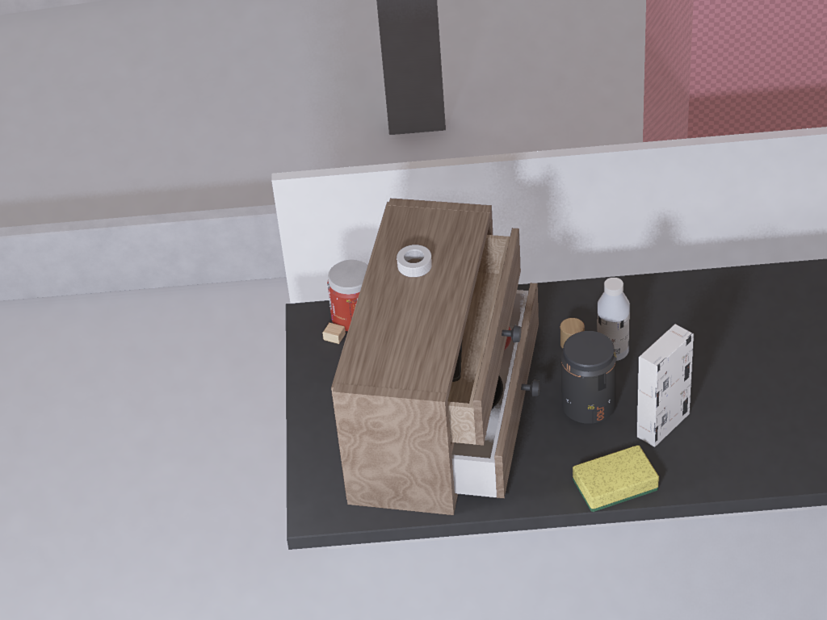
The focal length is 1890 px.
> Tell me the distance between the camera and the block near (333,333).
roughly 3.18 m
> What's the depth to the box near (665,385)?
roughly 2.90 m
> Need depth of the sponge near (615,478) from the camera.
roughly 2.89 m
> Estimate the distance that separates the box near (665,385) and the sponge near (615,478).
roughly 0.16 m
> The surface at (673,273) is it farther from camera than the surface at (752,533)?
no
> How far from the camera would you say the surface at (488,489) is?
roughly 2.89 m
